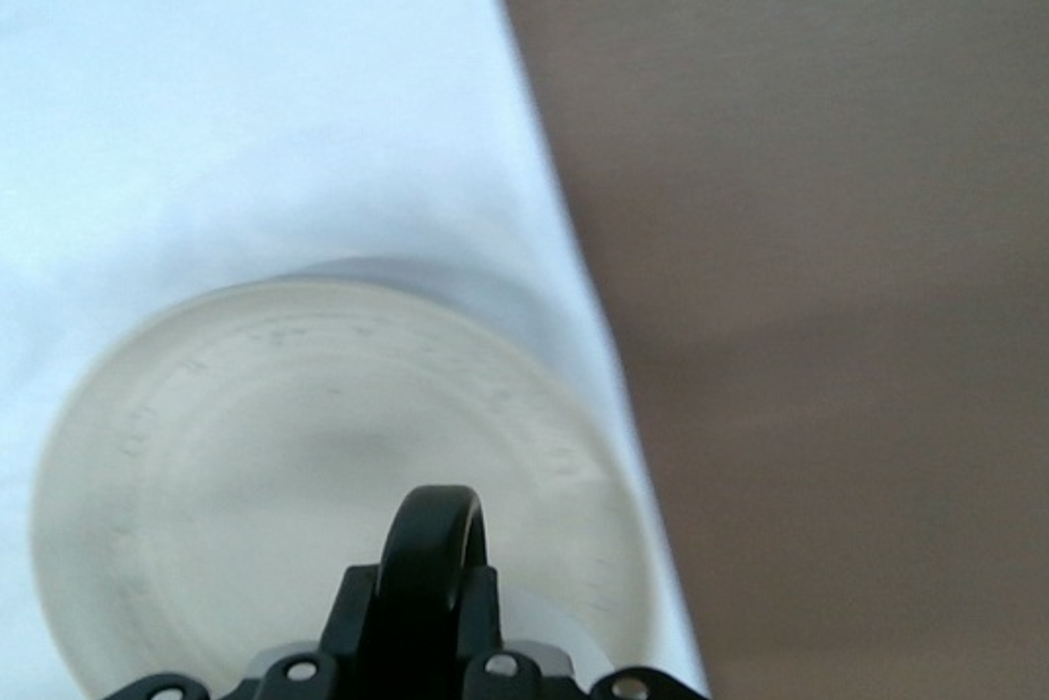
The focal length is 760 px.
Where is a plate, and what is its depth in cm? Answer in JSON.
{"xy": [232, 461], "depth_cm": 27.6}
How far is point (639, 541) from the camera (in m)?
0.26
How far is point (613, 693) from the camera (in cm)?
10.9
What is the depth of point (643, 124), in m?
0.24
